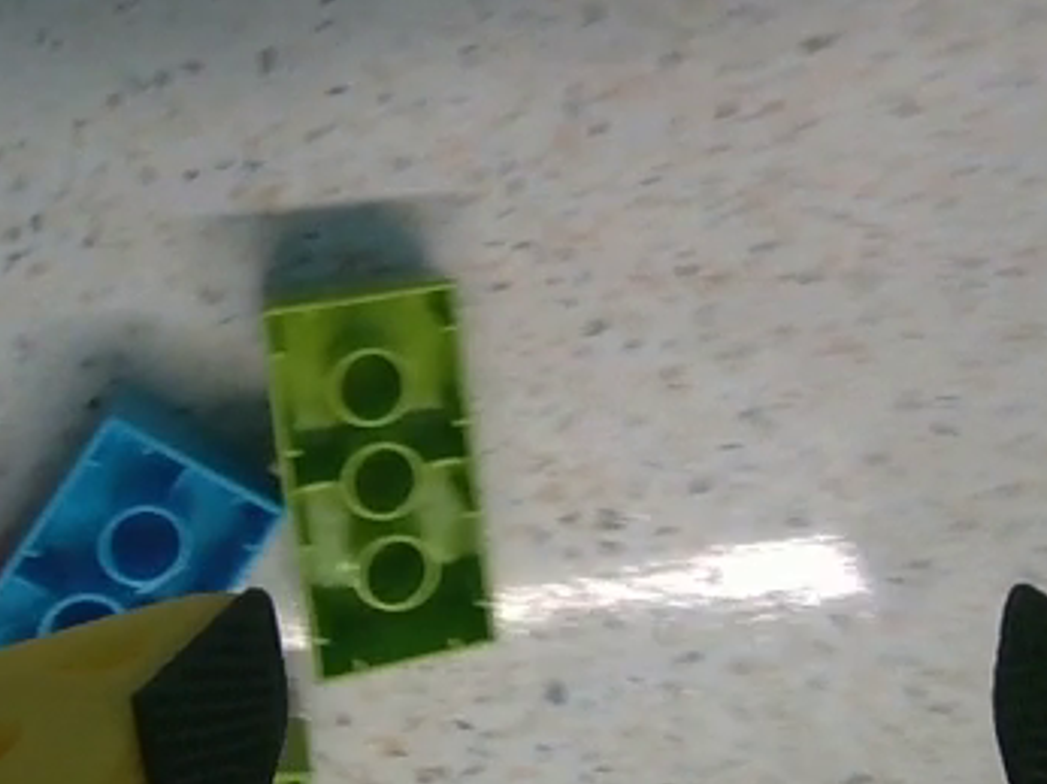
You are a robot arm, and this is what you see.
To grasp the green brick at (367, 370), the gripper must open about 3.1 centimeters.
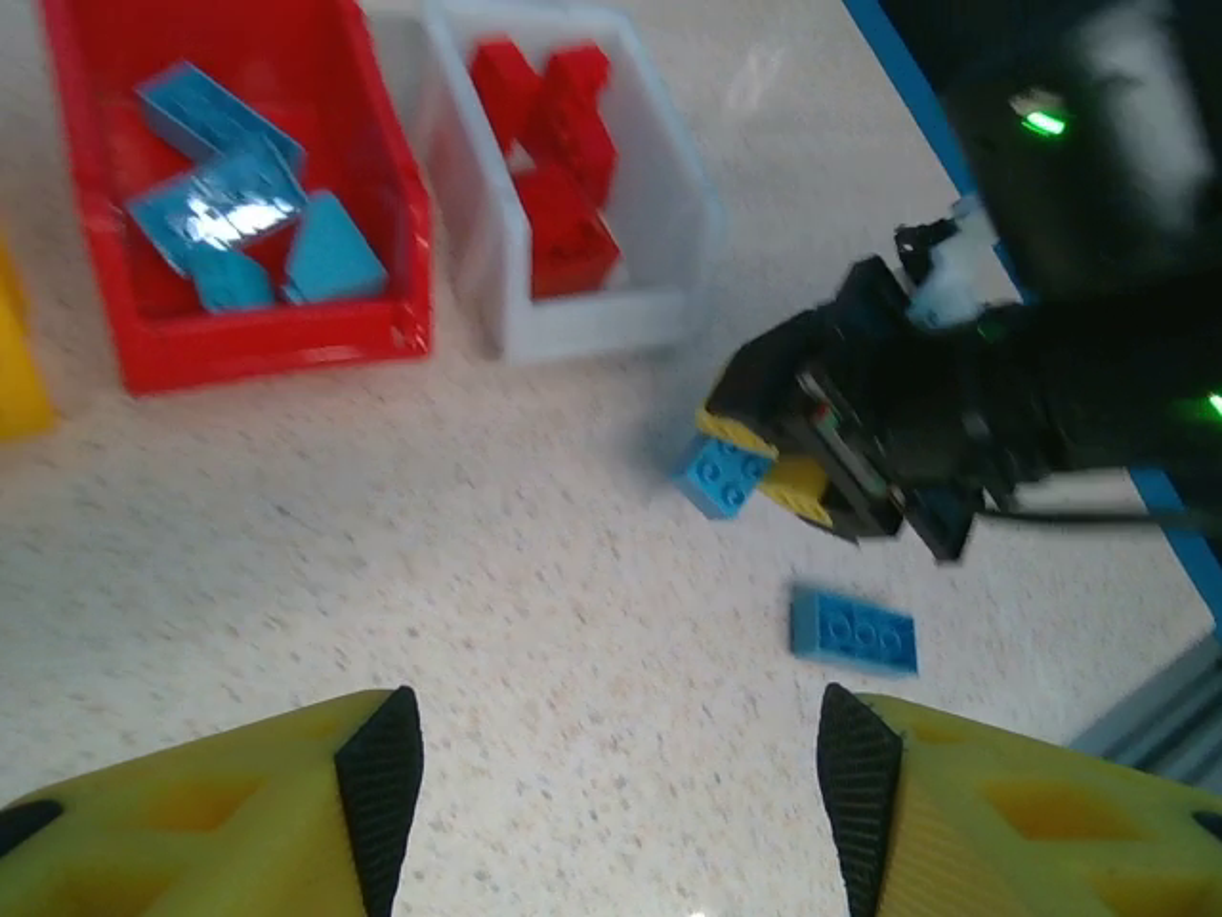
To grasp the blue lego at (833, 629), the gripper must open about 3.2 centimeters.
